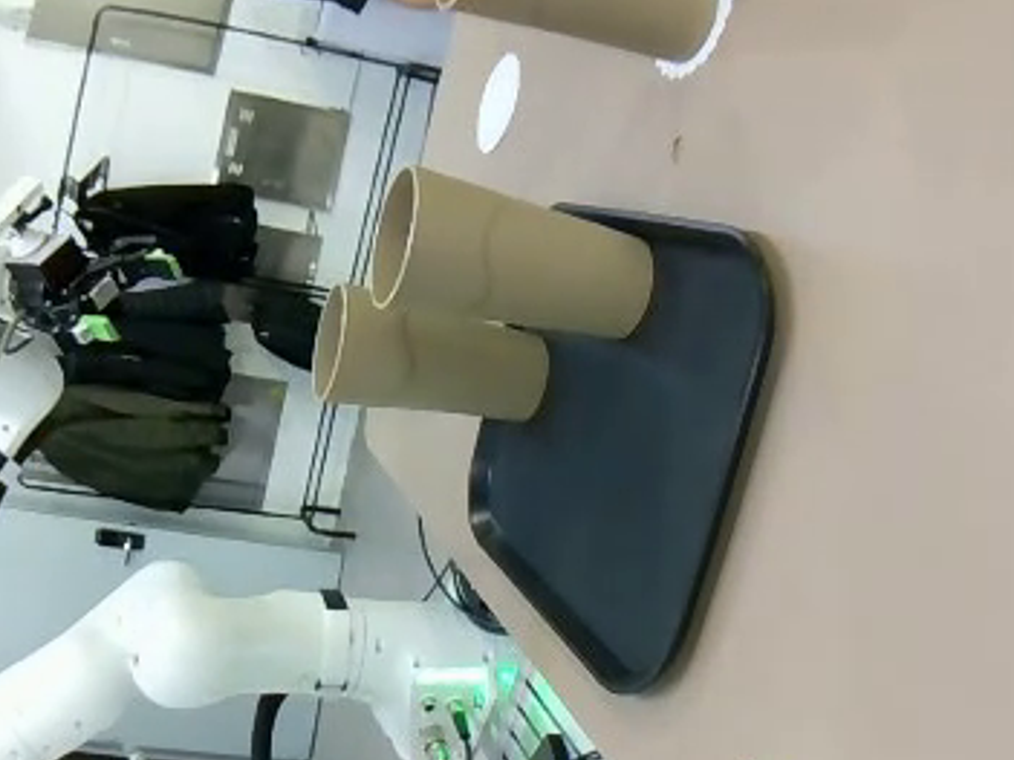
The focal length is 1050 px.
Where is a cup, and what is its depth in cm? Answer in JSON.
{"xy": [478, 252], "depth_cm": 57.1}
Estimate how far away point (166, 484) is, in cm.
425.2
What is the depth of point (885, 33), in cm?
42.4
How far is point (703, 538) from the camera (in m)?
0.518
